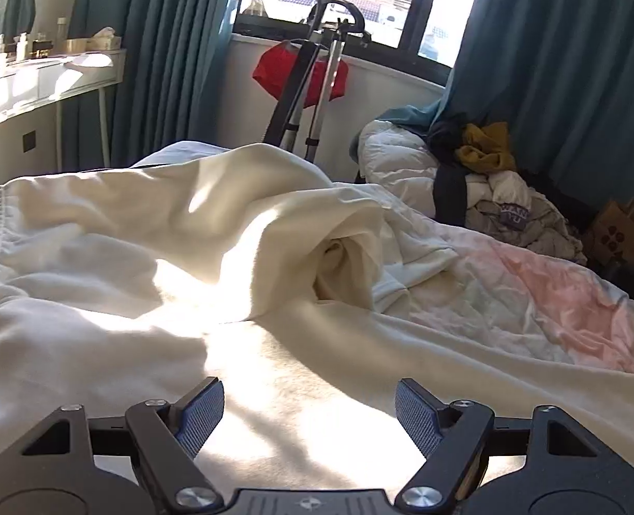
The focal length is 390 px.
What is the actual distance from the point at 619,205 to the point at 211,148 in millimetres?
1776

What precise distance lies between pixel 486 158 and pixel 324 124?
749mm

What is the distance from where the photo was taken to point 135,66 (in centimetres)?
154.3

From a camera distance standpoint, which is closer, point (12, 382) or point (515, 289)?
point (12, 382)

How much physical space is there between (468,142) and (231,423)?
4.441 ft

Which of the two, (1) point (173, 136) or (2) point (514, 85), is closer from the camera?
(2) point (514, 85)

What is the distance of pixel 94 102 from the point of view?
1.596 m

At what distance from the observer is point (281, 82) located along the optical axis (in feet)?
4.664

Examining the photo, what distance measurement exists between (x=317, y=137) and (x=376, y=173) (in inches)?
13.31

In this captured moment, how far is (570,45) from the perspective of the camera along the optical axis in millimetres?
1281

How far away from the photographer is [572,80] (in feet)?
4.446

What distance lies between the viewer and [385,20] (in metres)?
1.586

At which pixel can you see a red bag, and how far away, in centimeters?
(275, 73), 140.6 centimeters

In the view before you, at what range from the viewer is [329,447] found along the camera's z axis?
0.285 meters

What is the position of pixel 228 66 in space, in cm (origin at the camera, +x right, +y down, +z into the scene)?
(-40.5, -90.1, 162.6)

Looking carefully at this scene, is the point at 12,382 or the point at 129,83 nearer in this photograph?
the point at 12,382

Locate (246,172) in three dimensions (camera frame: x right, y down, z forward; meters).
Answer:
(-0.083, -0.102, 0.452)

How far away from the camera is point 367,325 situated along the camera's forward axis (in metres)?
0.390
